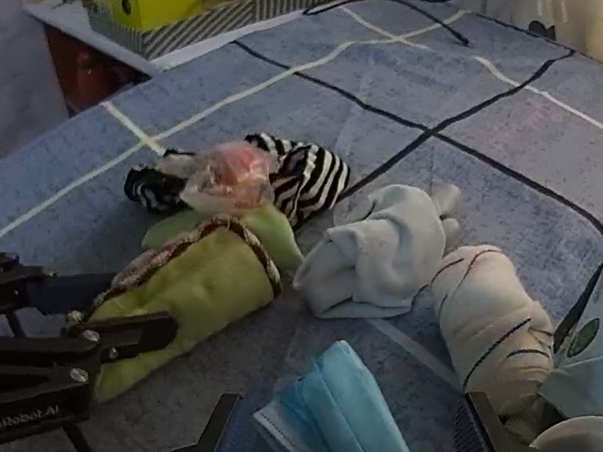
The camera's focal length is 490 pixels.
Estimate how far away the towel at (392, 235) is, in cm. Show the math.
Actual size ~ 7.9 cm
Opposite edges: (333, 317), (424, 191)
Size in the image = sqrt((424 - 333)**2 + (317 - 191)**2) = 155 px
Distance from the camera = focal length * actual size / size in the image = 490 * 7.9 / 155 = 25.0 cm
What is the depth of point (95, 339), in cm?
17.4
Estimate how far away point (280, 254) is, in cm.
25.5
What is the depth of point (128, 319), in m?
0.197
